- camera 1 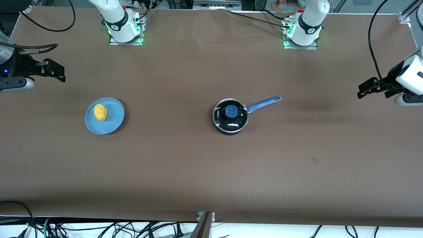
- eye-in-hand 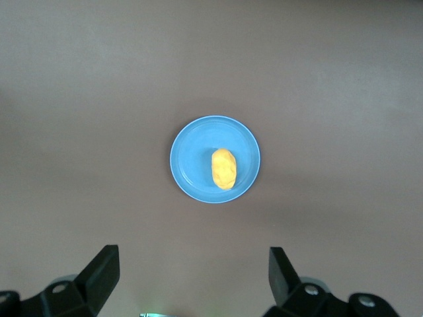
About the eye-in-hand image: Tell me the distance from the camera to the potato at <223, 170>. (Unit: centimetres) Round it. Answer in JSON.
{"answer_cm": 53}
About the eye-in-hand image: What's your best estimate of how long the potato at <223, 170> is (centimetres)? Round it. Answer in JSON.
{"answer_cm": 9}
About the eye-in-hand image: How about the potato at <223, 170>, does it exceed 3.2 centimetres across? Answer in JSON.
{"answer": true}
